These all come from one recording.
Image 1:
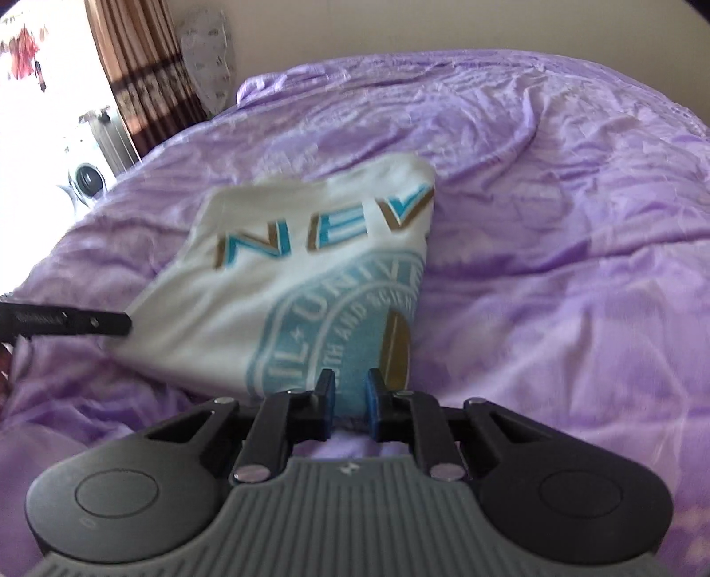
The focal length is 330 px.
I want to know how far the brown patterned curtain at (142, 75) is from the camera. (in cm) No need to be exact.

116 centimetres.

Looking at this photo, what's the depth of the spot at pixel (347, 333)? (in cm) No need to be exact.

18 centimetres.

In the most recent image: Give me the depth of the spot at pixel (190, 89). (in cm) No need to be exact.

158 centimetres.

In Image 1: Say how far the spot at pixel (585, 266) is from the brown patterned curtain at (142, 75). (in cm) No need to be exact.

193 centimetres.

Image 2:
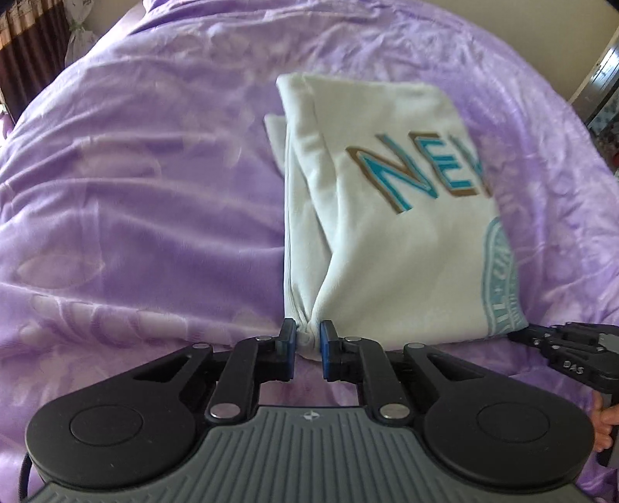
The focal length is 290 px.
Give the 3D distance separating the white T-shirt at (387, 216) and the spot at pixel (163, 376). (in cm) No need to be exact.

17 centimetres.

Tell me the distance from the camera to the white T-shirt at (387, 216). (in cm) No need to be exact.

19 centimetres.

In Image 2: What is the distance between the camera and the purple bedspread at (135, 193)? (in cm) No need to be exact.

18 centimetres.

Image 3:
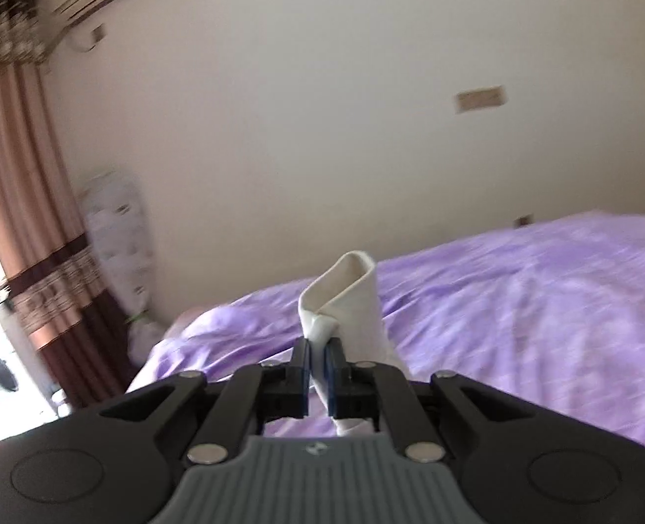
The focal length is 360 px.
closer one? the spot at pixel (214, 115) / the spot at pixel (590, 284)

The spot at pixel (590, 284).

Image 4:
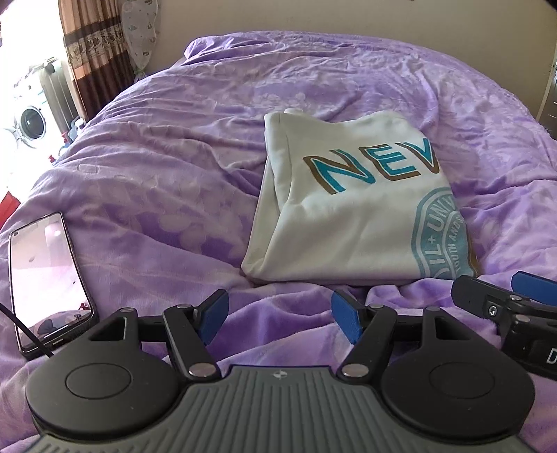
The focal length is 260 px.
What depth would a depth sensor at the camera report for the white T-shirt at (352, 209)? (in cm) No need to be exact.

25 centimetres.

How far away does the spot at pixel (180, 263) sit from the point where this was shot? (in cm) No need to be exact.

20 centimetres.

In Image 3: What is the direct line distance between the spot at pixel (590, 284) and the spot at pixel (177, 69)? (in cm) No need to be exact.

187 centimetres.

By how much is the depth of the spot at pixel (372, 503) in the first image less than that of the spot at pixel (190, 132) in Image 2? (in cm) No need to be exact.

18 centimetres.

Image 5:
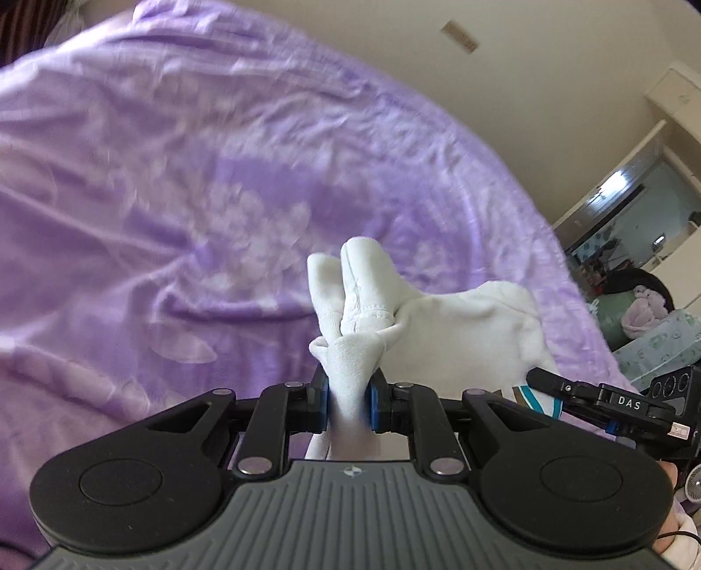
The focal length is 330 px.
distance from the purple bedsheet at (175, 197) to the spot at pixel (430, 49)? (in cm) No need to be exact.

185 centimetres.

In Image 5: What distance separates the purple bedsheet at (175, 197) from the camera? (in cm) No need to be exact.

25 centimetres.

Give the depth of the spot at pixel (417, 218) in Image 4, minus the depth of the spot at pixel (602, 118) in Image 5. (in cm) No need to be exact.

-145 centimetres.

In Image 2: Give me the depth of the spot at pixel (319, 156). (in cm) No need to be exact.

20 centimetres.

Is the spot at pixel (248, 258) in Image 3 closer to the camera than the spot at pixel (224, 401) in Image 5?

No.

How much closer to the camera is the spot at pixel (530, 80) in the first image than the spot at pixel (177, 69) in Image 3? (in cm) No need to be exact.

93 centimetres.

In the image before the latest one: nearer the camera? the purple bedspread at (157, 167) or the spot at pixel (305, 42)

The purple bedspread at (157, 167).

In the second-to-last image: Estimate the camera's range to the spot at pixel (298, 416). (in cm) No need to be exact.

5 centimetres.

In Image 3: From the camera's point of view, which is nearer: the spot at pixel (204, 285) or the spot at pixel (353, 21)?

The spot at pixel (353, 21).

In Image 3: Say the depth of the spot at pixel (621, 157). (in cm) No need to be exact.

144 centimetres.

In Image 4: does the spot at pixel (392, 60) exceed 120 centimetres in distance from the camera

No.

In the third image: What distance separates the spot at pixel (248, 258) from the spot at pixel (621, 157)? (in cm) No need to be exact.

208 centimetres.

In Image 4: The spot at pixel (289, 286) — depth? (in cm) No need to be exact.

22 centimetres.

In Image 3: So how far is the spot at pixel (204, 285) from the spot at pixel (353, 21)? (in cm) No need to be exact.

153 centimetres.

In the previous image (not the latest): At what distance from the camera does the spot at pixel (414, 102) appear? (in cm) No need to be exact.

52 centimetres.

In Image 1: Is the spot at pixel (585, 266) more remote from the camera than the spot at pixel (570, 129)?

No.

